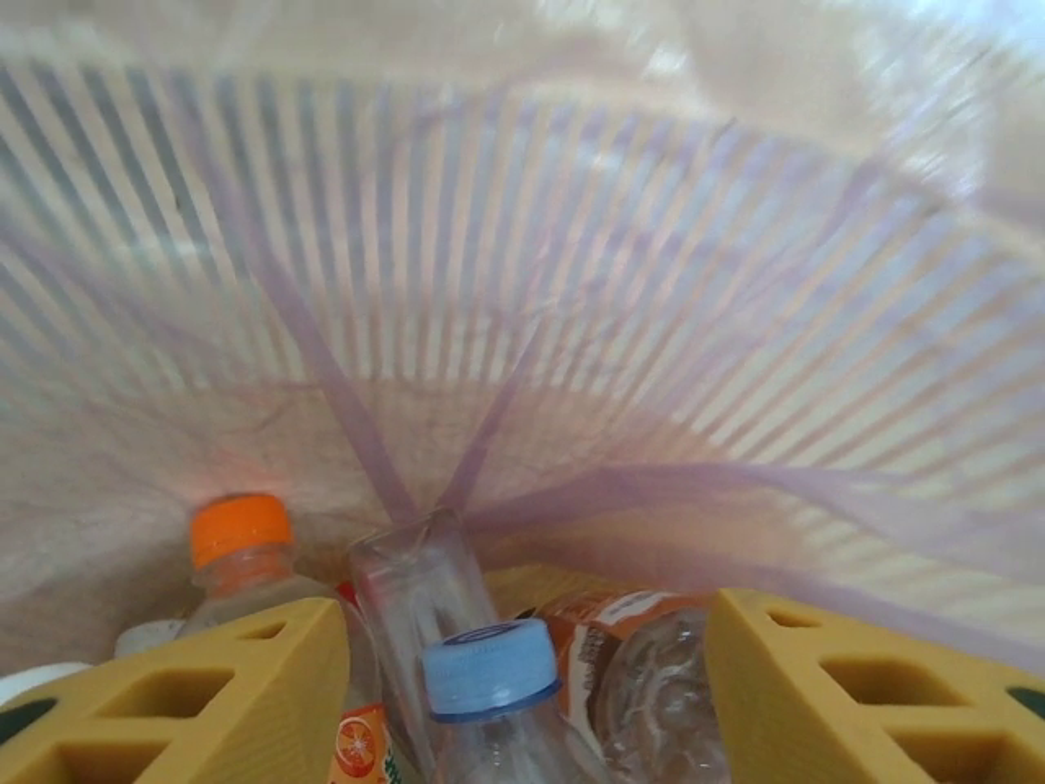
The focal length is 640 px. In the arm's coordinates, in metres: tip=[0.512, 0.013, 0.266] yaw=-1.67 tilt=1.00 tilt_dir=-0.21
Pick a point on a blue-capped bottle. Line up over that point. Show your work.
Blue-capped bottle: pixel (492, 678)
Going straight down, the gripper lands at: (476, 667)
Gap right in the image: about 0.003 m
Gap up in the image: about -0.003 m
Image right, in the arm's axes = (cos(yaw), sin(yaw)) = (cos(-1.67), sin(-1.67)) = (-0.099, -0.995)
Image up, in the arm's axes = (-sin(yaw), cos(yaw)) = (0.995, -0.099)
Move = gap right * image right + gap up * image up = 0.003 * (-0.099, -0.995) + (-0.003) * (0.995, -0.099) = (-0.003, -0.003) m
New position = tip + move = (0.512, 0.013) + (-0.003, -0.003) = (0.509, 0.010) m
Distance to move = sqrt((-0.003)^2 + (-0.003)^2) = 0.004 m
Already lined up (within 0.02 m)? 0.004 < 0.02, so yes
